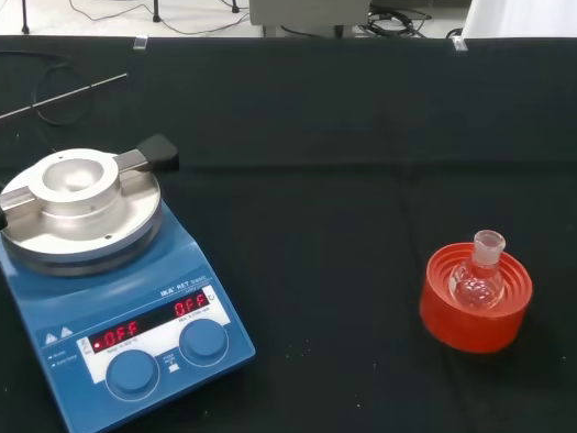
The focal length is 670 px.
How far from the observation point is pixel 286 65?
3.285 ft

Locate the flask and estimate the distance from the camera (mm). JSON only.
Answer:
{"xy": [478, 282], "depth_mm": 606}

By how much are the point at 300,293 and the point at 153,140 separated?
0.681 ft

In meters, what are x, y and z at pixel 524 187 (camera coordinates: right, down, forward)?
(0.282, -0.035, 0.799)

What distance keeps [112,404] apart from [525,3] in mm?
1468

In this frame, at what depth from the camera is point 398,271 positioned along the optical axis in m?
0.688

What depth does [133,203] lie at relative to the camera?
0.624 metres

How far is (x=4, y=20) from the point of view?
2590 mm

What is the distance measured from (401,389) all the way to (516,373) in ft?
0.350

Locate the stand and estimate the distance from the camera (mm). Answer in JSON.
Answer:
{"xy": [477, 312], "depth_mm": 592}

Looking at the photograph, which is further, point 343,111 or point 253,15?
point 253,15

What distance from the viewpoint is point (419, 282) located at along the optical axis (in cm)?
67.7

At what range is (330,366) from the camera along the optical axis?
59.8 cm

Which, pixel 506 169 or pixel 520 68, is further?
pixel 520 68

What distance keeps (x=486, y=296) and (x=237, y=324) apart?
22.5 centimetres

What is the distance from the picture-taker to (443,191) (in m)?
0.788

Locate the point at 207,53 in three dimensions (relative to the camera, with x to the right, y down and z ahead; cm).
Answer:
(-12.3, -24.8, 102.3)

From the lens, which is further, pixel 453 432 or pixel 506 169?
pixel 506 169

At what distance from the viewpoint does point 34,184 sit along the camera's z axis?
0.597 m
